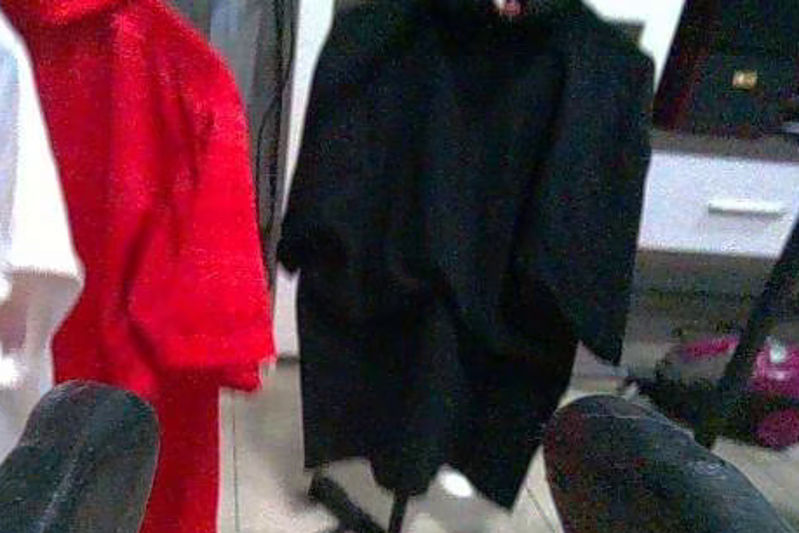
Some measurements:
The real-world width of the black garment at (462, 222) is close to 38 centimetres.
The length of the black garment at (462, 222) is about 59 centimetres.
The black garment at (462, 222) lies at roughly 79 centimetres from the camera.
